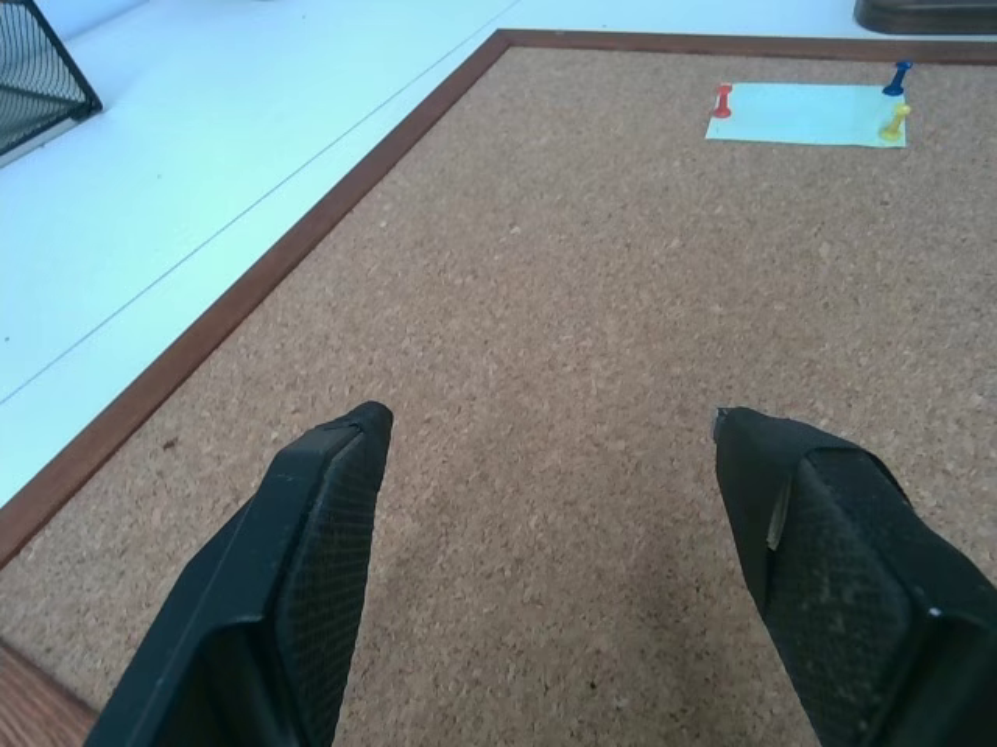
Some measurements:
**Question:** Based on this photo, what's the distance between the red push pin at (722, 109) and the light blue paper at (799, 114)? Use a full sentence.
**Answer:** Measured point to point, the red push pin at (722, 109) and the light blue paper at (799, 114) are 3.3 cm apart.

